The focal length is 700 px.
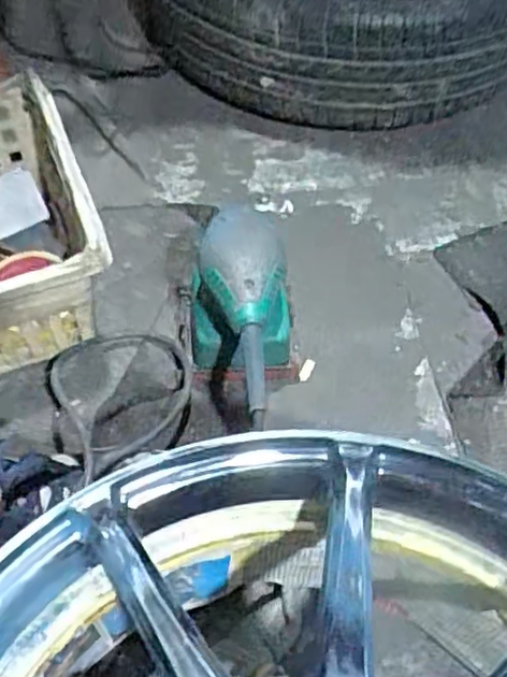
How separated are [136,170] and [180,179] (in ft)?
0.185

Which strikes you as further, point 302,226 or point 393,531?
point 302,226

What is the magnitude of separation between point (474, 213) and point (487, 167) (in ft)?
0.240

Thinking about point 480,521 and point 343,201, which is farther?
point 343,201

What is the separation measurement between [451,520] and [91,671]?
28.4 centimetres

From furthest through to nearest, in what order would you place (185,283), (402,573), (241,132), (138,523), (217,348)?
(241,132)
(185,283)
(217,348)
(402,573)
(138,523)

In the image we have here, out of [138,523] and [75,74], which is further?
[75,74]

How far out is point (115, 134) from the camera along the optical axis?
890 millimetres

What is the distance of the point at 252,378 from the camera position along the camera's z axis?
0.560 meters

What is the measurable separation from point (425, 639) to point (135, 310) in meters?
0.408

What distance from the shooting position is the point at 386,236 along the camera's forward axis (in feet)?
2.514

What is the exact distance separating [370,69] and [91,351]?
1.345ft

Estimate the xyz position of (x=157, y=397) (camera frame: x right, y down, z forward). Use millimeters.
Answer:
(-89, 55, 648)

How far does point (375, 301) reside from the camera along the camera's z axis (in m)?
0.718

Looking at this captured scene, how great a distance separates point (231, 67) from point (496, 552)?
656 mm

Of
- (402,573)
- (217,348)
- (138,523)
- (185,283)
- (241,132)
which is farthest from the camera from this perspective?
(241,132)

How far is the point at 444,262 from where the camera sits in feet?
2.440

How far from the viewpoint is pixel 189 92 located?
923 millimetres

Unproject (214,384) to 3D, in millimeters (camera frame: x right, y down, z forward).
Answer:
(-36, 42, 638)

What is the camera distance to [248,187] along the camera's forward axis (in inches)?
32.25

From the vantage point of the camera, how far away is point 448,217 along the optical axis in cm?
77.9

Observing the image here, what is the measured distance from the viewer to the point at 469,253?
745 millimetres

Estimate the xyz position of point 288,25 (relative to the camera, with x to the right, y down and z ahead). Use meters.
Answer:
(0.036, -0.335, 0.793)
